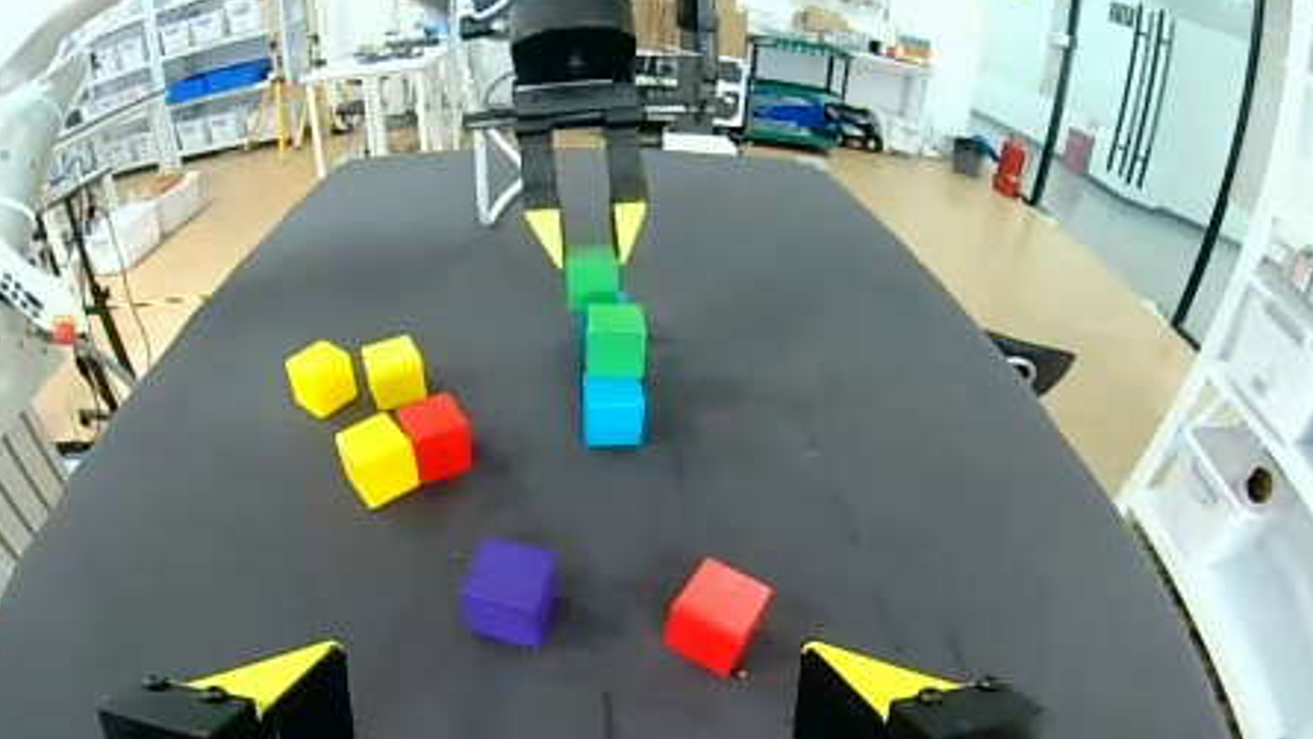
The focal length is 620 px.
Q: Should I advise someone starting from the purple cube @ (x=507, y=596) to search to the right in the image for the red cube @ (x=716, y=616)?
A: Yes.
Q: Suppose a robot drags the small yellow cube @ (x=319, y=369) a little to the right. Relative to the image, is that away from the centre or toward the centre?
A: Toward the centre.
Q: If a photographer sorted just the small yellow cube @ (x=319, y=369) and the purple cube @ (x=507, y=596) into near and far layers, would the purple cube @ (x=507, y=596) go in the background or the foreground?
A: The foreground.
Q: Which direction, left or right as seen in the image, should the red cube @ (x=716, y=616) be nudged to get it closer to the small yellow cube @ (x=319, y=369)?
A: Left.
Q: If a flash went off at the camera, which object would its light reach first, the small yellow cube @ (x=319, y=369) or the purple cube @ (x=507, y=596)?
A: The purple cube.
